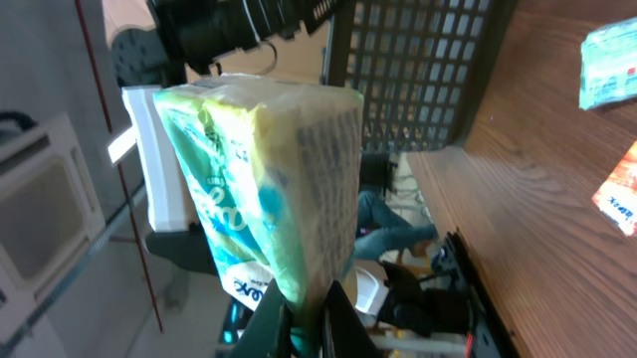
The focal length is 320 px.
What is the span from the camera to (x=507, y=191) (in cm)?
44.1

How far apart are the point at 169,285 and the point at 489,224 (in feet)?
15.06

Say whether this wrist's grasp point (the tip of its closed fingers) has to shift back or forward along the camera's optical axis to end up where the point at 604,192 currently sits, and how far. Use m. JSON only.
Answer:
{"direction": "forward", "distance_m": 0.177}

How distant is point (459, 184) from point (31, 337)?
3.39 m

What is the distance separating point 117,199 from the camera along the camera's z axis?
3423mm

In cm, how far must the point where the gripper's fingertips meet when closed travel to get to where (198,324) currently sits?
463.4

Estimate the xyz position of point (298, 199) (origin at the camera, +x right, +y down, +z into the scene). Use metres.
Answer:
(-0.004, 0.005, 0.073)

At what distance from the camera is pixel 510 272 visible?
417 mm

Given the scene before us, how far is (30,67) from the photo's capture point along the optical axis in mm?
2444

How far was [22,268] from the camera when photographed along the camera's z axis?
237.5cm

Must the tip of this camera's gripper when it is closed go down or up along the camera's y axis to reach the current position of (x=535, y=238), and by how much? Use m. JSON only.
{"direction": "down", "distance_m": 0.037}

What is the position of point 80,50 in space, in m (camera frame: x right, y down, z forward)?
(-2.116, -1.145, 2.871)

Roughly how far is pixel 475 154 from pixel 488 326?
0.26 metres

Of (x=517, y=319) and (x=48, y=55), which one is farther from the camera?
(x=48, y=55)

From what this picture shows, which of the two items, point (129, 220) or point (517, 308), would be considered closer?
point (517, 308)

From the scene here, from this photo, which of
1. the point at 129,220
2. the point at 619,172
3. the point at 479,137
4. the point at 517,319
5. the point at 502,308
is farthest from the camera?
the point at 129,220

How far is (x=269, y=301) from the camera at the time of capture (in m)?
0.08

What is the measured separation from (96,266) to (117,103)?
5.410 feet

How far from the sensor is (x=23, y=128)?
2420 mm

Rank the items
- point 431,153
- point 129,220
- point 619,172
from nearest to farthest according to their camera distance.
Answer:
point 619,172 < point 431,153 < point 129,220

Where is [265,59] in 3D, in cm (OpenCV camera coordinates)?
(-12.1, -28.3, 77.0)

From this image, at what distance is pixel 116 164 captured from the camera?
3.33 meters

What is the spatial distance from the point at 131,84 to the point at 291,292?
0.36 metres

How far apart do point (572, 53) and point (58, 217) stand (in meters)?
3.38

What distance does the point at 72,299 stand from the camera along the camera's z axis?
284.9cm

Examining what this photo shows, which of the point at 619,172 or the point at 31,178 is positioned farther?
the point at 31,178

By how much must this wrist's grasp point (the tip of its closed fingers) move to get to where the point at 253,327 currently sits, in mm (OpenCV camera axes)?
(-13, -4, -28)
